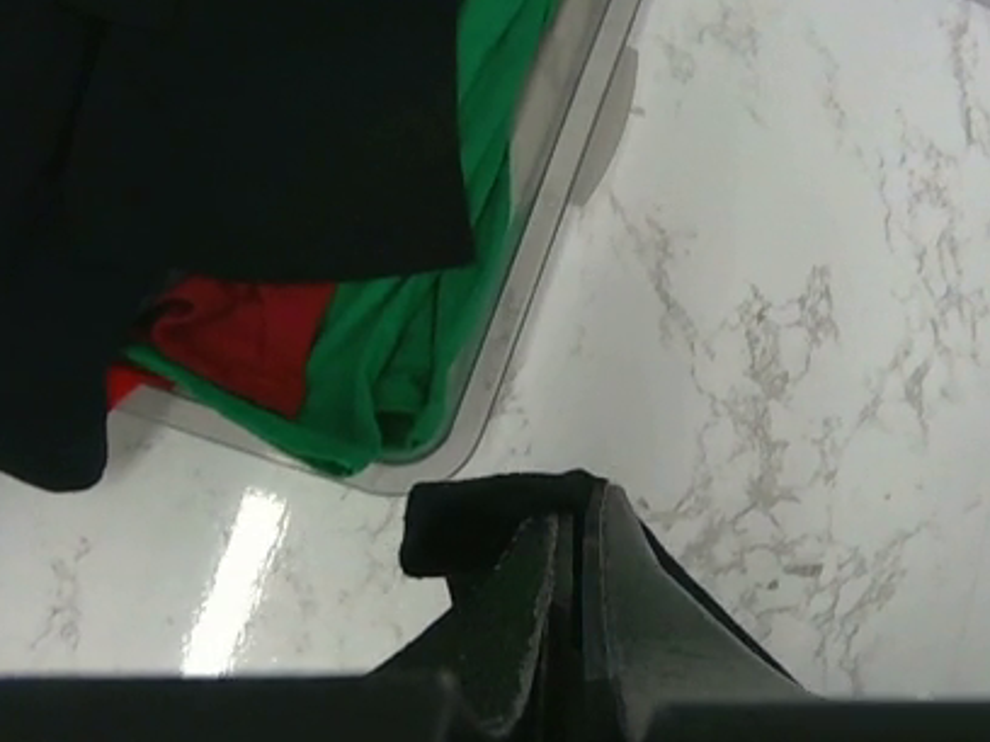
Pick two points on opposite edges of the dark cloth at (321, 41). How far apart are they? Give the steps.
Physical size ≈ 16.4 cm
Edges: (105, 41), (454, 41)
Apparent size = 454 - 105 = 349 px
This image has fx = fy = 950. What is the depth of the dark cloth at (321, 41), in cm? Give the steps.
Distance = focal length · physical size / apparent size = 950 · 16.4 / 349 = 44.6 cm
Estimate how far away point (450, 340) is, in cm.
50.5
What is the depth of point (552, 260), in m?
0.557
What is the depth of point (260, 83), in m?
0.459
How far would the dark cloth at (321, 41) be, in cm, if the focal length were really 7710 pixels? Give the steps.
Distance = focal length · physical size / apparent size = 7710 · 16.4 / 349 = 362.3 cm
